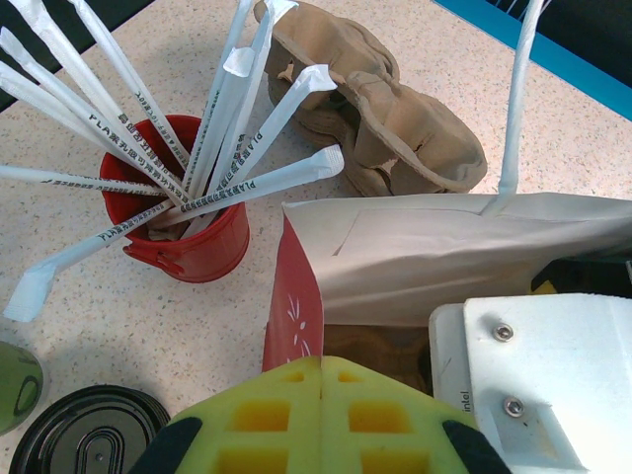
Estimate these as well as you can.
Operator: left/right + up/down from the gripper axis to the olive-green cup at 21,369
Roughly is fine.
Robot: left: 8 in / down: 5 in
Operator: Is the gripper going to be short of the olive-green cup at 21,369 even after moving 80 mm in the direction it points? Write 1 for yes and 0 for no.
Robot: 1
